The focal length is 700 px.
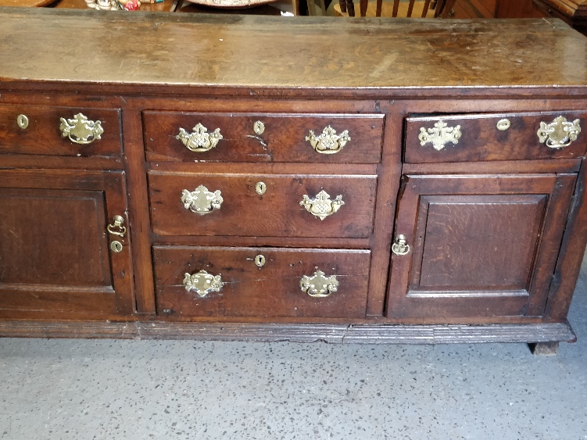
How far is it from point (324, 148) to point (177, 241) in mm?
453

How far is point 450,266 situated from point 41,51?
1165mm

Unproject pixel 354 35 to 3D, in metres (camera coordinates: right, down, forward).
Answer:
(0.16, -0.50, 1.89)

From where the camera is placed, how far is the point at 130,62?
1.65m

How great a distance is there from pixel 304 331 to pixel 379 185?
470mm

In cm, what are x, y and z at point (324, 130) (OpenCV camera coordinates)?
(7, -21, 162)

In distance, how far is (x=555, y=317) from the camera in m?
1.95

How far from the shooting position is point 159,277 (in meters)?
1.83

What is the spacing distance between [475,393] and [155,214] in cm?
96

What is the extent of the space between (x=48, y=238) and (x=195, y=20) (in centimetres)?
73

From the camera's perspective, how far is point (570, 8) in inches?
92.0

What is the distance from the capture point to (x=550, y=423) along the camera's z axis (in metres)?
1.79

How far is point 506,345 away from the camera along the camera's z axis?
2.04 meters

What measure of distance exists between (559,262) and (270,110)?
86cm

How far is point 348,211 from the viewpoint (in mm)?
1746

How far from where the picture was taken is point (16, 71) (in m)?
1.56

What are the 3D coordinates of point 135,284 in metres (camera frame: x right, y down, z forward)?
(-0.42, 0.17, 1.84)

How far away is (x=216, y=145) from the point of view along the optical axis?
5.37 feet
